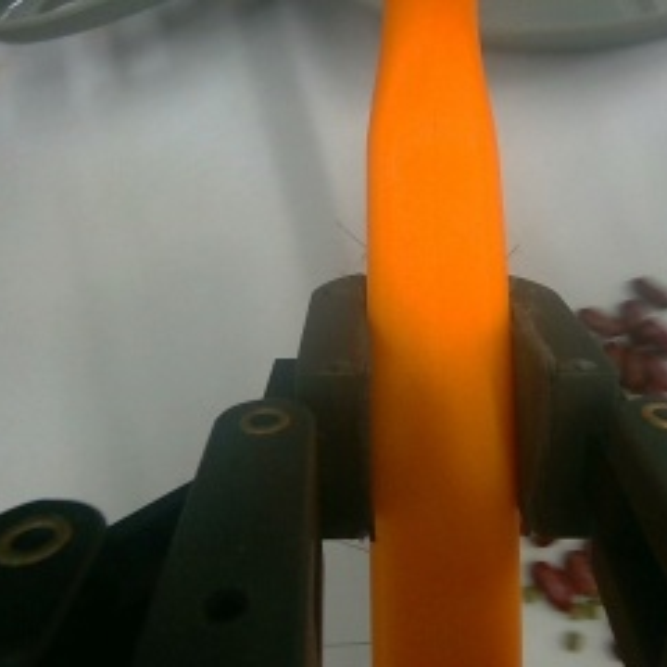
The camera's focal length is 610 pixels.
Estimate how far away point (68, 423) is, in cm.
19.7
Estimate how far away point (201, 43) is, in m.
0.226
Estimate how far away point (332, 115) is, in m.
0.218
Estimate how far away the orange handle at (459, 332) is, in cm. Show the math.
Actual size ≈ 1.7 cm
Edge pixels: (374, 334), (507, 332)
Size in pixels = √((507 − 374)² + (334 − 332)²) = 133 px
Distance = focal length × actual size / size in pixels = 610 × 1.7 / 133 = 7.8 cm
